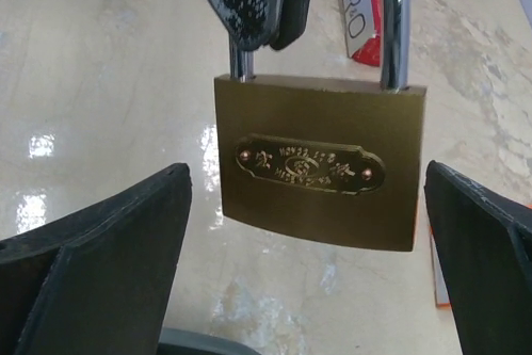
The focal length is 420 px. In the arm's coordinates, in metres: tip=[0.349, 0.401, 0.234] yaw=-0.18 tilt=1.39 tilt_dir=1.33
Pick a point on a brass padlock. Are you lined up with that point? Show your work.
Brass padlock: pixel (320, 152)
Where the gripper would land if lowered straight down: (307, 172)
Gap right in the image ≈ -0.005 m, ignoring height (the point only appears right of the landing spot because of the viewpoint)
Gap up in the image ≈ -0.005 m, ignoring height (the point only appears above the landing spot because of the viewpoint)
Image right, in the arm's axes = (cos(yaw), sin(yaw)) = (cos(-0.18), sin(-0.18)) = (0.984, -0.179)
Image up, in the arm's axes = (-sin(yaw), cos(yaw)) = (0.179, 0.984)
Move = gap right * image right + gap up * image up = -0.005 * (0.984, -0.179) + (-0.005) * (0.179, 0.984) = (-0.006, -0.004) m
New position = tip + move = (0.349, 0.401) + (-0.006, -0.004) = (0.343, 0.397) m
Length of the move = sqrt((-0.006)^2 + (-0.004)^2) = 0.007 m
Lined up (within 0.02 m)? 0.007 < 0.02, so yes
